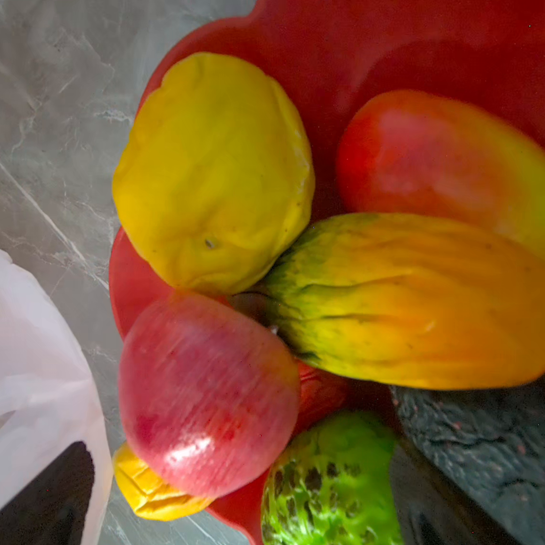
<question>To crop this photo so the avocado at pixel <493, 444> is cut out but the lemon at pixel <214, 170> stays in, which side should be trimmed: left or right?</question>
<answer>Right</answer>
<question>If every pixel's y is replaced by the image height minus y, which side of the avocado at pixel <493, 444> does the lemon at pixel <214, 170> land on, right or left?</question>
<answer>Left</answer>
